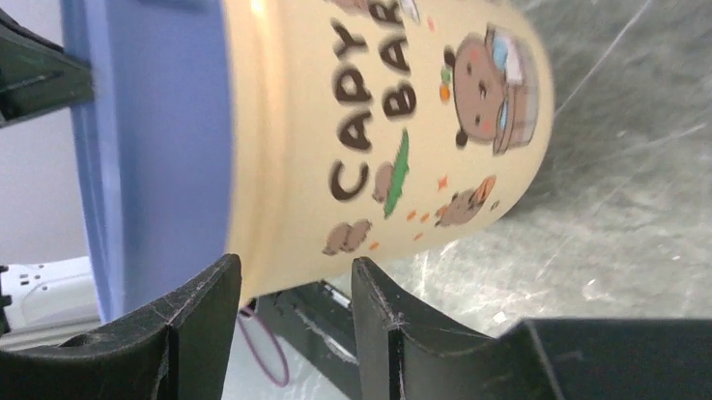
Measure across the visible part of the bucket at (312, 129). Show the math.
True size ≈ 34.3 cm
Edge pixels: (76, 151), (553, 108)
Size in the image = √((553 - 76)² + (151 - 108)²) = 479 px
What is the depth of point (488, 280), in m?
0.393
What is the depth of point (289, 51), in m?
0.151
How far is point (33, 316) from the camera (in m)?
0.503
